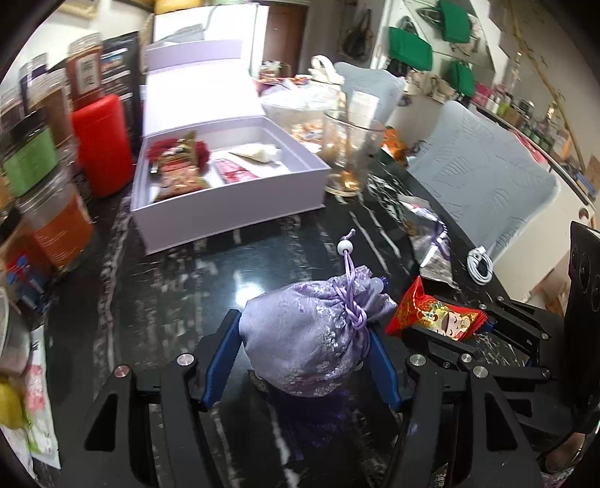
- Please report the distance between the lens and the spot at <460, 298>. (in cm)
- Approximately 22.9 cm.
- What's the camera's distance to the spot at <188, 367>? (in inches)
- Approximately 2.7 in.
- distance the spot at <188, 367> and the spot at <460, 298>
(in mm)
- Approximately 288 mm.
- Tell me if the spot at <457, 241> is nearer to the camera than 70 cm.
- Yes.
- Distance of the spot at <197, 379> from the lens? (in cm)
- Approximately 6.6 cm.
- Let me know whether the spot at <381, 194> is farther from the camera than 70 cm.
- No.
